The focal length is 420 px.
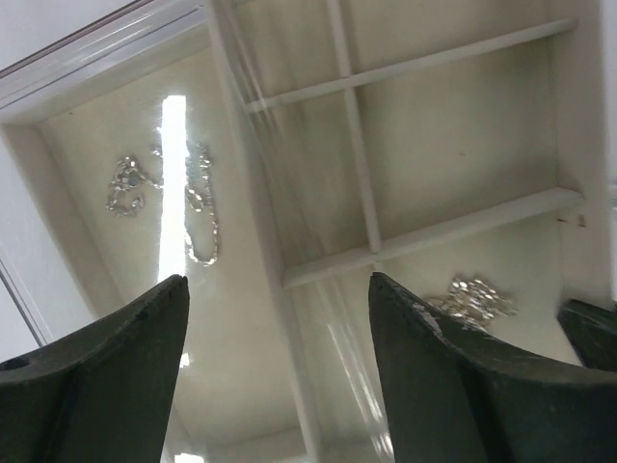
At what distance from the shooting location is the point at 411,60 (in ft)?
0.530

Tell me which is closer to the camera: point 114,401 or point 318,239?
point 114,401

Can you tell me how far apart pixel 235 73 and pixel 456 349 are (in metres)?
0.127

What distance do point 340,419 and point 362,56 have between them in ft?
0.561

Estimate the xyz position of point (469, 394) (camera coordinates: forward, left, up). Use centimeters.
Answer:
(7.2, -2.7, -2.8)

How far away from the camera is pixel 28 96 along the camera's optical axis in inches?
9.75

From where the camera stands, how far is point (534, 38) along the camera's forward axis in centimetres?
15.6

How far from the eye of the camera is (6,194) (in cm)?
26.6

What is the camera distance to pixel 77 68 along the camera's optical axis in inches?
9.41

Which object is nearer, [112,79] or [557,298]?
[557,298]

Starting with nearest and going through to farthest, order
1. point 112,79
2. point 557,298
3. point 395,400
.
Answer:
1. point 395,400
2. point 557,298
3. point 112,79

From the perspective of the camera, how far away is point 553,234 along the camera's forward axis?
18.4 centimetres

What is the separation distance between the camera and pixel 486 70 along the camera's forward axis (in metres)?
0.164

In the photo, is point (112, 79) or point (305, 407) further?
point (112, 79)

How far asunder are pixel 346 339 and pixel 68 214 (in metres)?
0.195

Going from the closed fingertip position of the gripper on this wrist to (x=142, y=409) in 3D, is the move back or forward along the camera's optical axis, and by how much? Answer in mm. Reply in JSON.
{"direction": "back", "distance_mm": 54}

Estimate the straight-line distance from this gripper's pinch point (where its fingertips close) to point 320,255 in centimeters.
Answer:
4.4

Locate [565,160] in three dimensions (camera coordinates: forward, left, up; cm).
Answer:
(17.2, -10.2, 2.8)

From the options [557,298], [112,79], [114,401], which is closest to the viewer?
[114,401]

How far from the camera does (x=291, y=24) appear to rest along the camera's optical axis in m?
0.161

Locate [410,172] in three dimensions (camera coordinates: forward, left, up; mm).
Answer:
(177, -42, 25)

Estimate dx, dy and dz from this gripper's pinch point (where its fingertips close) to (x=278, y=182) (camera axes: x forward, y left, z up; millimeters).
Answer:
(30, 2, 40)

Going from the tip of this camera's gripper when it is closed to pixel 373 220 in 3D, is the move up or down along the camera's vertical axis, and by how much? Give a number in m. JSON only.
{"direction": "up", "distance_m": 0.024}

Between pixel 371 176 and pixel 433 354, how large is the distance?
0.103 meters

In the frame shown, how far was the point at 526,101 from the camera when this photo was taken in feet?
0.549

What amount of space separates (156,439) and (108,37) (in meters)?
0.223
